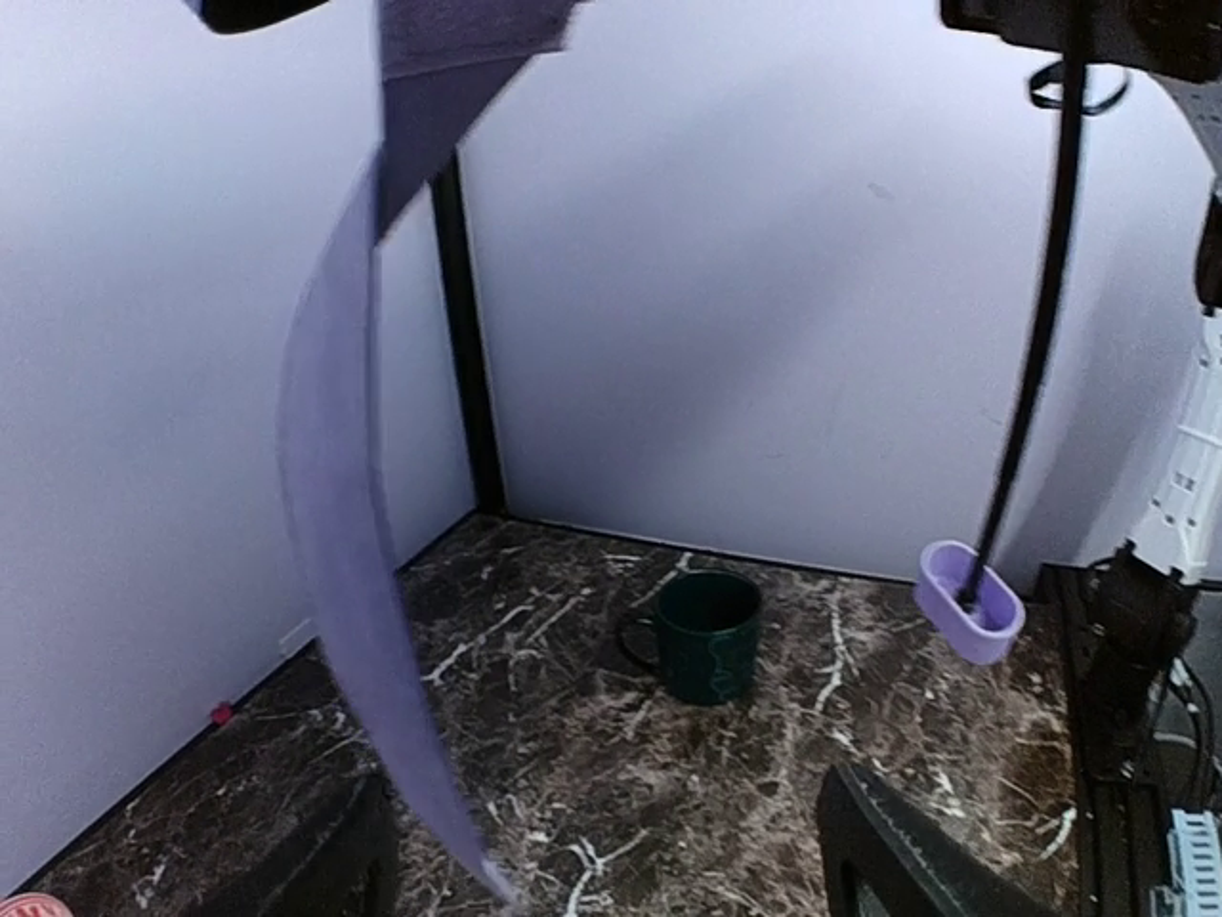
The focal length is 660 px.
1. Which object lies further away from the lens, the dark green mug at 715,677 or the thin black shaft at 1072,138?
I think the dark green mug.
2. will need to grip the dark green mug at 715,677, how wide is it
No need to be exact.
Around 4 inches, I'd say.
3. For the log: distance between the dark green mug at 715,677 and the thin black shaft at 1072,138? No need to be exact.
That's roughly 18 inches.
